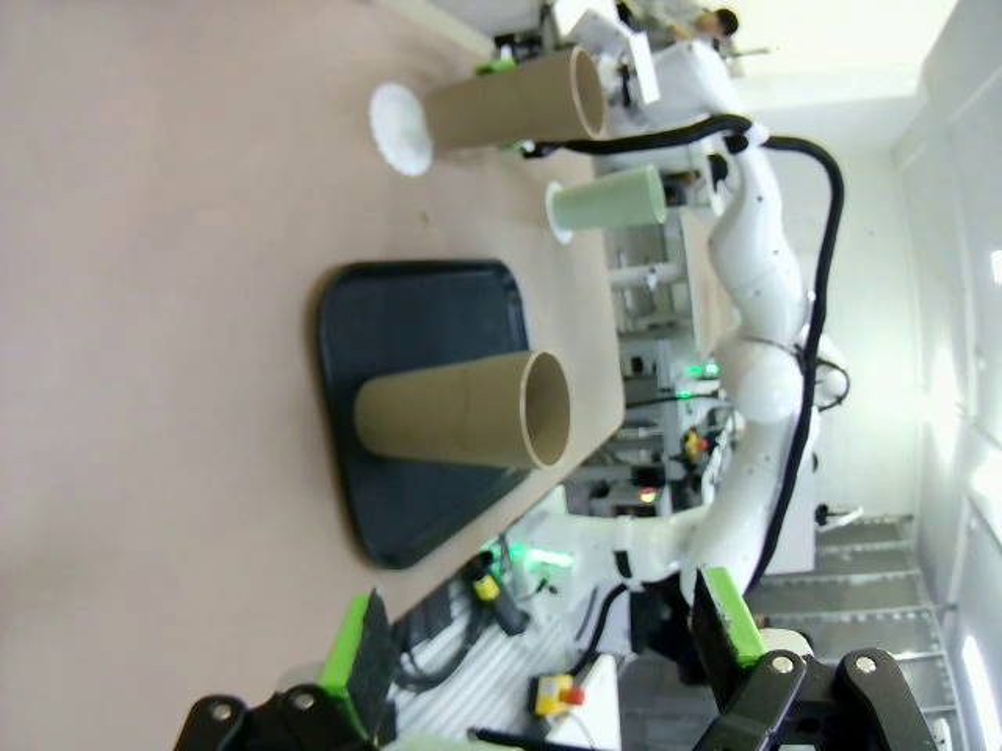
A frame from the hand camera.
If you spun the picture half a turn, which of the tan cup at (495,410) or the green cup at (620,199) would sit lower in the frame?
The green cup
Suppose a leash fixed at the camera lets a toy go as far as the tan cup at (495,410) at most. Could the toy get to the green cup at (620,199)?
No
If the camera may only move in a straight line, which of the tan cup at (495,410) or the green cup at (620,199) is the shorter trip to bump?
The tan cup
